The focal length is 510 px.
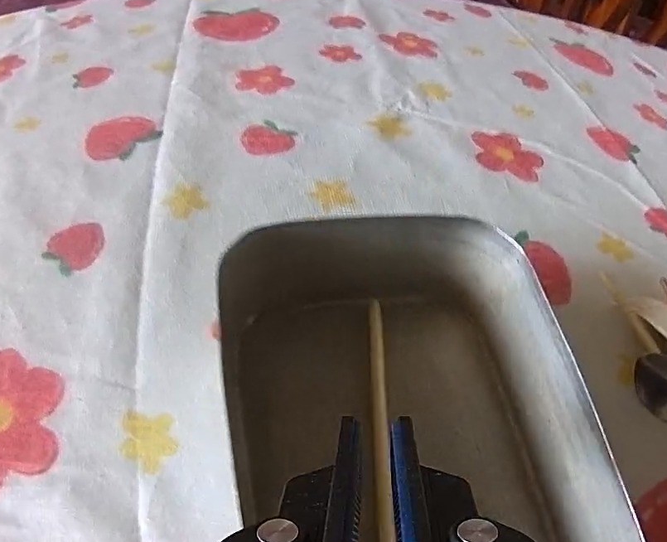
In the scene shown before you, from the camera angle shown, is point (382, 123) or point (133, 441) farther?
point (382, 123)

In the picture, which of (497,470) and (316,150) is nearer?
(497,470)

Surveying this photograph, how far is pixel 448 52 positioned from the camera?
437mm

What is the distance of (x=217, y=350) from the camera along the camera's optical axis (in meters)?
0.22

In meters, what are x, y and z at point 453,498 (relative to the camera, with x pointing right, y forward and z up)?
(0.022, 0.086, -0.042)

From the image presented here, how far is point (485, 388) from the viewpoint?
21.6 cm

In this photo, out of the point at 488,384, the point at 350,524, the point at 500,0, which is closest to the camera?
the point at 350,524

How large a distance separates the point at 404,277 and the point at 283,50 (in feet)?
0.89

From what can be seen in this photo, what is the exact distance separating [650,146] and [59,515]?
502mm

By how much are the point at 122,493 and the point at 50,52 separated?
0.40 m

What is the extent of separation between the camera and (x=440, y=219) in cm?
20.6

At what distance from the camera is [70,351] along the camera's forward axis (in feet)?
0.68

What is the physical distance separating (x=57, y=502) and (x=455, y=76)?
1.345 ft

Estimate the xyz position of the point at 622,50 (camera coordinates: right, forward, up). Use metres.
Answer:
(0.379, 0.559, 0.306)

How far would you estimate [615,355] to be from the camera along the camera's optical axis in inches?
9.29

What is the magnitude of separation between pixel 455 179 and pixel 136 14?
0.37 meters

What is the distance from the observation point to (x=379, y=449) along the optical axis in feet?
0.64

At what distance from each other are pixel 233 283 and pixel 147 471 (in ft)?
0.27

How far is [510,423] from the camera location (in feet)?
0.67

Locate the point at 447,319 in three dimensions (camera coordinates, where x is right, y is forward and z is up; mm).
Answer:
(54, 237, -23)

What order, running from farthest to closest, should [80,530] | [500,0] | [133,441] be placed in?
[500,0]
[133,441]
[80,530]

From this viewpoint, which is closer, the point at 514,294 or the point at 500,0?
the point at 514,294

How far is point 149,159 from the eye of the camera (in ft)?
0.97
